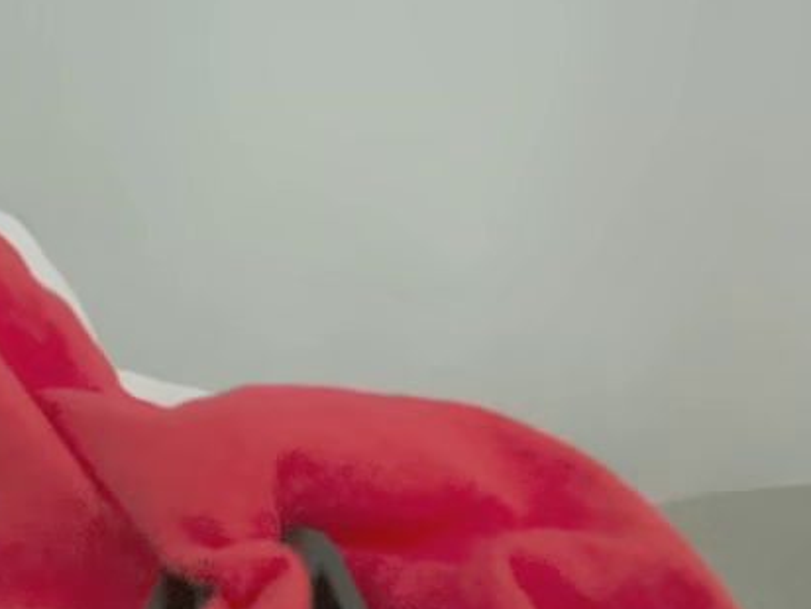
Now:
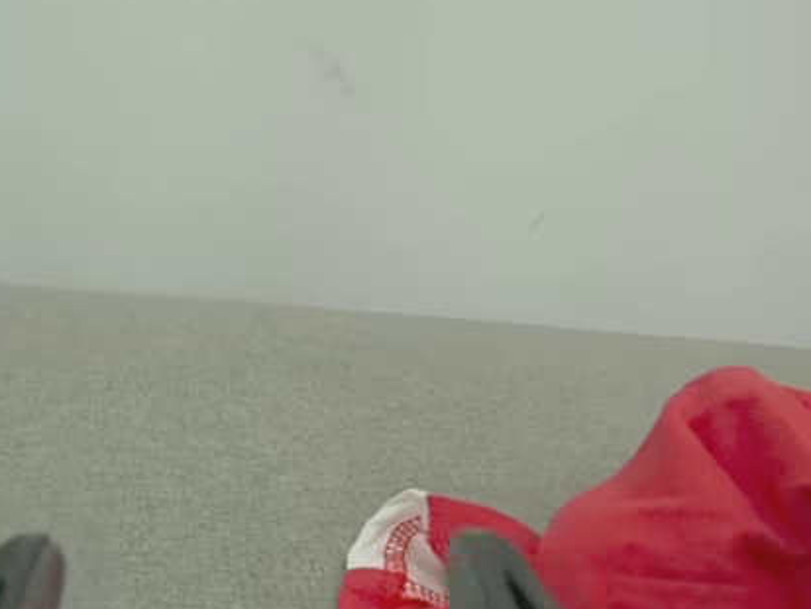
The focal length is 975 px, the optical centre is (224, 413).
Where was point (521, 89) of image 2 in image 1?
[244, 219]
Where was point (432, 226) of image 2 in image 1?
[147, 368]
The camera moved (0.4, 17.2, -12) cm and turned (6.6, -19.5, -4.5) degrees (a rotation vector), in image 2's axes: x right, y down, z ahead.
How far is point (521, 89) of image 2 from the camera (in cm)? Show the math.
In image 1: (244, 219)
Lens distortion: small
With the camera's turn undone = (244, 219) rotated by (-6.6, 19.5, 4.5) degrees = (601, 341)
Disparity in y = 341 - 89 = 252 px
Pixels from centre = 341 - 413 = -72 px
Depth = (focal length · move down - pixels from centre · move ahead) / disparity = (975 · 17.2 - (-72) · (-12)) / 252 = (16770 - 864) / 252 = 15906 / 252 = 63.1 cm
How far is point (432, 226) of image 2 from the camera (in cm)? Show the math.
In image 1: (147, 368)
Lens distortion: small
With the camera's turn undone = (147, 368) rotated by (-6.6, 19.5, 4.5) degrees = (485, 489)
Disparity in y = 489 - 226 = 263 px
Pixels from centre = 489 - 413 = 76 px
Depth = (focal length · move down - pixels from centre · move ahead) / disparity = (975 · 17.2 - 76 · (-12)) / 263 = (16770 - (-912)) / 263 = 17682 / 263 = 67.2 cm
